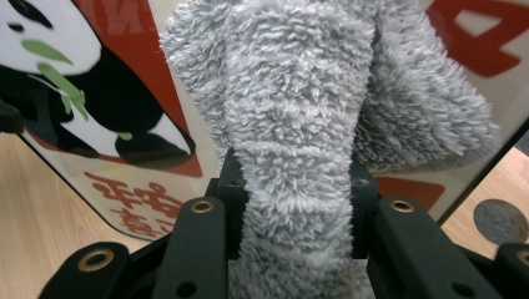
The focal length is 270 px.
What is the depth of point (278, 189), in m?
0.072
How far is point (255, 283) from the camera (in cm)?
7.5
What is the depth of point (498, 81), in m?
0.096
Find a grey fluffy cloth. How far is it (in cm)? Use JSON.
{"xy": [310, 74], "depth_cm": 7.0}
